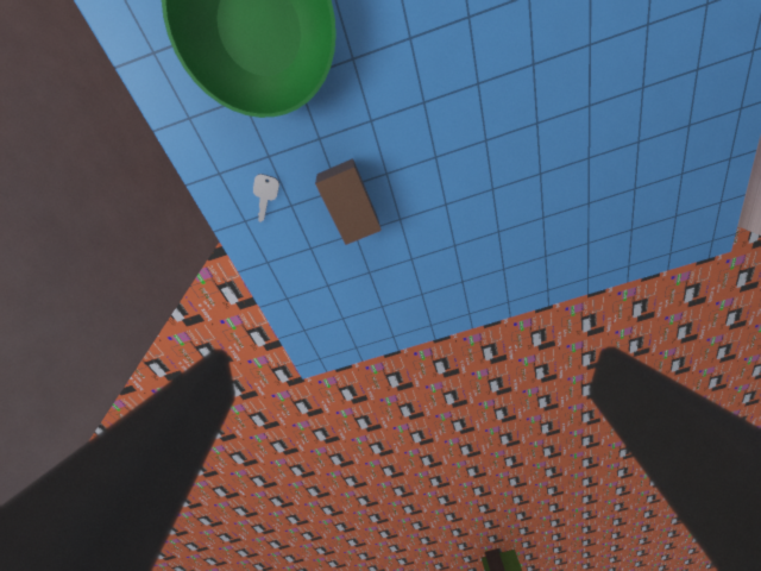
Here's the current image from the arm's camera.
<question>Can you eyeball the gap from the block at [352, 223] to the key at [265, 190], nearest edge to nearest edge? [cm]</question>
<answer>approximately 4 cm</answer>
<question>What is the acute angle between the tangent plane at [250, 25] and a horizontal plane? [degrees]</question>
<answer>approximately 0°</answer>
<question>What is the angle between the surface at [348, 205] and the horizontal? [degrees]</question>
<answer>approximately 0°</answer>
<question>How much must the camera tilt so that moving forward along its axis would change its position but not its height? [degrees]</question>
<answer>approximately 58°</answer>
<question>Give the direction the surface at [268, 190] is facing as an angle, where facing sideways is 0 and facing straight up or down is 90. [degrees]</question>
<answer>approximately 90°</answer>
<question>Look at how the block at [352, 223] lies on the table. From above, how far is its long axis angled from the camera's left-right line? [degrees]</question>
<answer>approximately 69°</answer>
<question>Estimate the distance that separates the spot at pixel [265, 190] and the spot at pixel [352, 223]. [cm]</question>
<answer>approximately 10 cm</answer>
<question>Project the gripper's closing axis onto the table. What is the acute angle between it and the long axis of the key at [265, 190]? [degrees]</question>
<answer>approximately 71°</answer>
